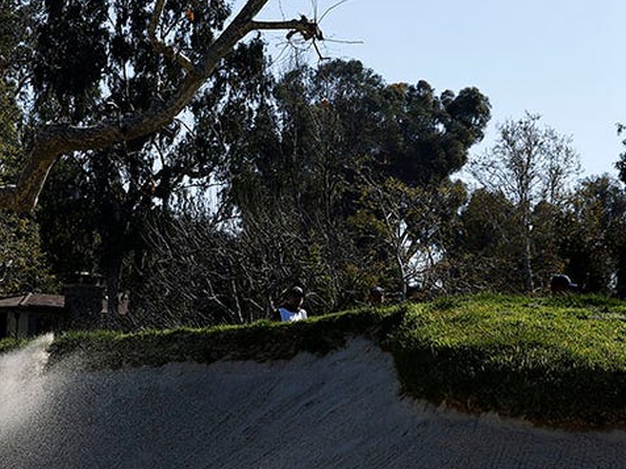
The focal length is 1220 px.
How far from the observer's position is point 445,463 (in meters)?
9.56

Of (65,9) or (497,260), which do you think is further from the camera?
(65,9)

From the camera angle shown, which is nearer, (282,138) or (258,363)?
(258,363)

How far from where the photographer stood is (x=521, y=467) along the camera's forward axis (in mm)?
9317

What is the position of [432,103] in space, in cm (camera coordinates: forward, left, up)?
(6368, -622, 688)

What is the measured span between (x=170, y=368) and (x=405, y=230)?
76.8 feet

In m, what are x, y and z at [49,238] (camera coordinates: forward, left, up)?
(43.69, 9.44, -0.14)

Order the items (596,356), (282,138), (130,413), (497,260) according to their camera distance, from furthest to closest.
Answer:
(282,138) > (497,260) > (130,413) > (596,356)

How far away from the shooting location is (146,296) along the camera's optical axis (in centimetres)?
3794

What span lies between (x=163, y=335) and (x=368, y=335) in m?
2.41

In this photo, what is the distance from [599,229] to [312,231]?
9454 millimetres

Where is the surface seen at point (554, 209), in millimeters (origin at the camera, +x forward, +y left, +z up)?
(38177, -7519, 786)

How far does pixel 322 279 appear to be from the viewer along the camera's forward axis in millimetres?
32979

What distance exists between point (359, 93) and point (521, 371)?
154 feet

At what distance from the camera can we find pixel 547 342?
10406 mm

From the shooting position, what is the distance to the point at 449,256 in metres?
35.4

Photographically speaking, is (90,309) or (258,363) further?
(90,309)

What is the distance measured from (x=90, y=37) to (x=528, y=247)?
703 inches

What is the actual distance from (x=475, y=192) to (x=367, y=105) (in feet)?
59.0

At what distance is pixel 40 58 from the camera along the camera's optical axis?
43.3 metres

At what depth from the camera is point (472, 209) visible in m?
39.1

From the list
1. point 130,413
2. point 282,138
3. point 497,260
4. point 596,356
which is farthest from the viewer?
point 282,138

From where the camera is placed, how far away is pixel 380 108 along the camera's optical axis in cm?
5809
